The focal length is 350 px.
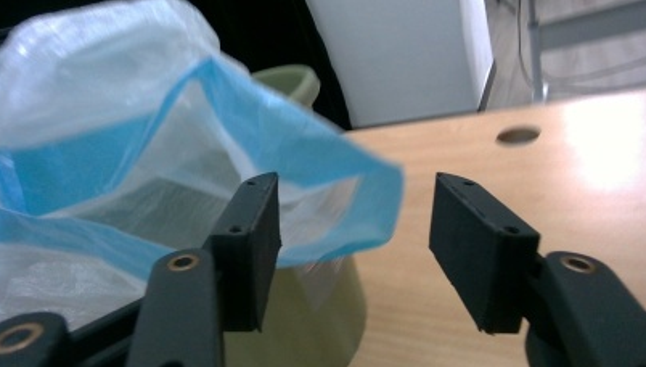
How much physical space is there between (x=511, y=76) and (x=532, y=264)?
7.883 ft

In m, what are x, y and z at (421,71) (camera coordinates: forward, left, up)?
(1.796, -0.512, 0.579)

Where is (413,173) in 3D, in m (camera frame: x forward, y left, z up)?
(0.456, -0.119, 0.014)

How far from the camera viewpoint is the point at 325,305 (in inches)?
9.28

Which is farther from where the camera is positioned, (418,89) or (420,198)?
(418,89)

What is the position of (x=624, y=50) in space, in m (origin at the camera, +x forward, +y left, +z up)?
(1.864, -1.635, 0.720)

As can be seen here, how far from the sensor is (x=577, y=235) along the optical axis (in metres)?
0.28

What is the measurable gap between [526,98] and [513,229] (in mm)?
2062

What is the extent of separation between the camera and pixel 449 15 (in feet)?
5.21

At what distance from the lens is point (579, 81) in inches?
69.95

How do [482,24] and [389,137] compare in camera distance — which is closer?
[389,137]

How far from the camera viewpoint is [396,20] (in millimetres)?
1703

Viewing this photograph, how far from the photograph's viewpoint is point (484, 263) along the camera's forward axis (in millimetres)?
81

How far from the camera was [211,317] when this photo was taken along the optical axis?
0.06m

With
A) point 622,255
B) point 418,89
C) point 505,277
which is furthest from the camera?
point 418,89

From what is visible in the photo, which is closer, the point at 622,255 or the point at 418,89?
the point at 622,255

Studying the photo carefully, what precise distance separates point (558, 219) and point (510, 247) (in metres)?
0.29

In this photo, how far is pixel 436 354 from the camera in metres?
0.24

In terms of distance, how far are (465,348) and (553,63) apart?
2366mm

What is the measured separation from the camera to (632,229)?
27.0 cm

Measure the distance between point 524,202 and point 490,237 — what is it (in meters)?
0.30

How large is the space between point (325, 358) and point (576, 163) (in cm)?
31.7

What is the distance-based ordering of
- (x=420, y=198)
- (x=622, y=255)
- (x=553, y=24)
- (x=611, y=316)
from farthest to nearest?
(x=553, y=24) → (x=420, y=198) → (x=622, y=255) → (x=611, y=316)
